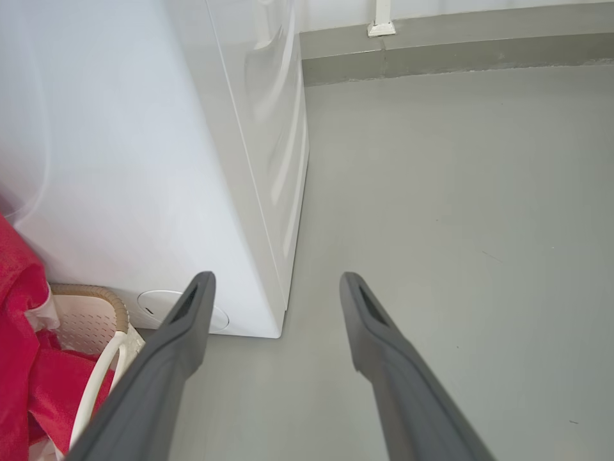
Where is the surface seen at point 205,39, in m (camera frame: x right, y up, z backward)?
(-0.056, 0.106, -0.176)

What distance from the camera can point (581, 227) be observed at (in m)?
0.53

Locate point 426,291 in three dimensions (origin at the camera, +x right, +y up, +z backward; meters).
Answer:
(0.171, -0.089, -0.473)

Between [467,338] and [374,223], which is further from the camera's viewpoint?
[374,223]

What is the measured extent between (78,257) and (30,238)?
1.87 inches

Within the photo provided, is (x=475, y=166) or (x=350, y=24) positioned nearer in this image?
(x=475, y=166)

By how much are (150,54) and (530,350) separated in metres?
0.49

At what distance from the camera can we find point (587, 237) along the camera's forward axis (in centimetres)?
51.9

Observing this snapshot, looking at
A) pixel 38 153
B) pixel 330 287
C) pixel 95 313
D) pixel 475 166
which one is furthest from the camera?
pixel 475 166

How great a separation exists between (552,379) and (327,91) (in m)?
0.85

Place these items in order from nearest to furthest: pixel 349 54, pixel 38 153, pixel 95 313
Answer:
pixel 38 153 < pixel 95 313 < pixel 349 54

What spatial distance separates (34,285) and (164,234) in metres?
0.18

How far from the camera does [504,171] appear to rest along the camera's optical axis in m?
0.64

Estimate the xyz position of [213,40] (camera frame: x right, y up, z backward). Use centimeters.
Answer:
(-5.4, 11.1, -18.6)

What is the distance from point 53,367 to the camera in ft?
1.04

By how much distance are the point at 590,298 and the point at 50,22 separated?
0.62m

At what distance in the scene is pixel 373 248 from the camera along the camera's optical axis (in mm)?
536

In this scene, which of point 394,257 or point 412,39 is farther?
point 412,39

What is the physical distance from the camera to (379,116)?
0.83 metres

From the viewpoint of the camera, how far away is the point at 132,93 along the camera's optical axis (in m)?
0.17

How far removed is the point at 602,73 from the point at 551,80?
13.4cm

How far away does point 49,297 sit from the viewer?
1.050 feet

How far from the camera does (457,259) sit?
50.9cm
